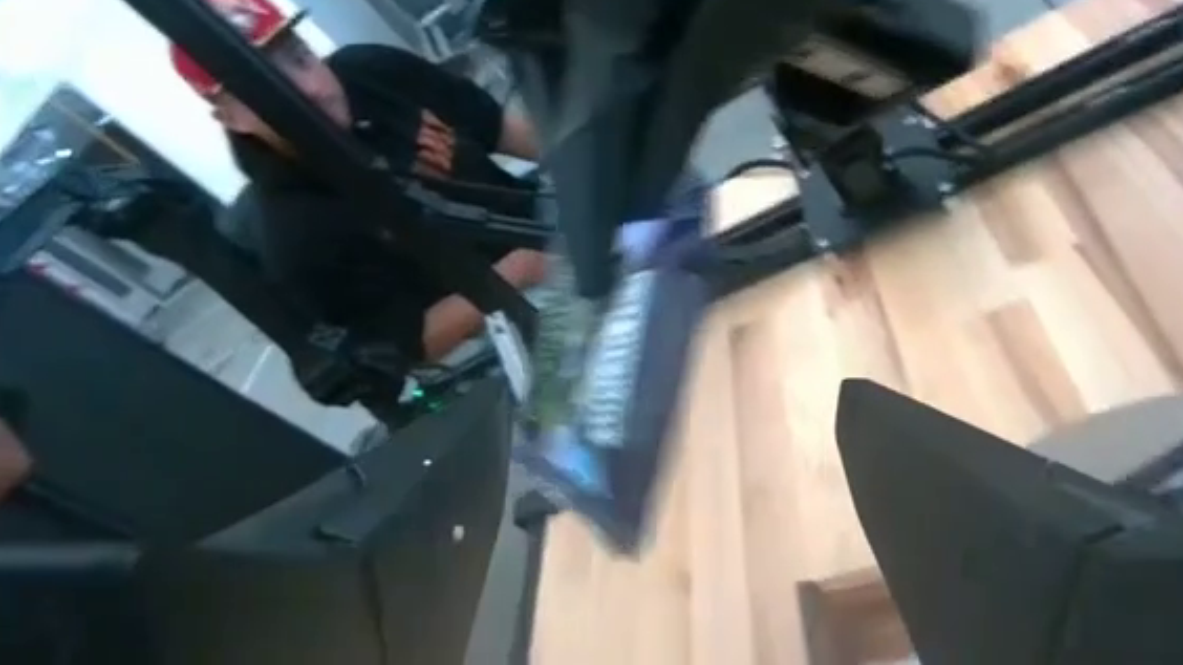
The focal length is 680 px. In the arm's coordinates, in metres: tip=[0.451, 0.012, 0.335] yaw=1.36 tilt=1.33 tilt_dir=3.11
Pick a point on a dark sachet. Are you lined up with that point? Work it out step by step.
Dark sachet: pixel (621, 382)
Going straight down, the gripper lands: below the picture
Gap right in the picture ≈ -0.020 m
Gap up in the picture ≈ 0.025 m
Picture right, in the arm's axes = (cos(yaw), sin(yaw)) = (cos(1.36), sin(1.36)) = (0.209, 0.978)
Picture up, in the arm's axes = (-sin(yaw), cos(yaw)) = (-0.978, 0.209)
Move = gap right × picture right + gap up × picture up = -0.020 × (0.209, 0.978) + 0.025 × (-0.978, 0.209) = (-0.029, -0.014) m
Goal = tip + move = (0.451, 0.012) + (-0.029, -0.014) = (0.422, -0.002) m
Distance to move = √((-0.029)² + (-0.014)²) = 0.032 m
Lined up (within 0.02 m)? 0.032 ≥ 0.02, so no
